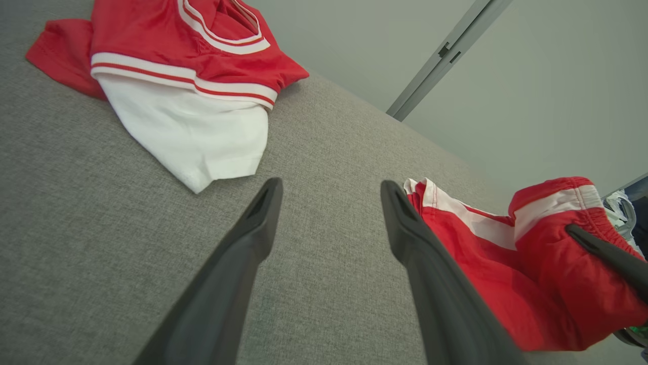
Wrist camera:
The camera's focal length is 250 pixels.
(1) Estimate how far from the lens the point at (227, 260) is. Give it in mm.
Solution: 69 mm
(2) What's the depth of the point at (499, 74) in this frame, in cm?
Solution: 62.6 cm
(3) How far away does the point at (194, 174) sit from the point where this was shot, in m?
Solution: 0.150 m
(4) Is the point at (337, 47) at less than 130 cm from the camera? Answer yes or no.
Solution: yes
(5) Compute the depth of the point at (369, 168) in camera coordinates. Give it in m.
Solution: 0.263 m
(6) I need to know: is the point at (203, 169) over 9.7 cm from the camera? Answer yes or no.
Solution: yes
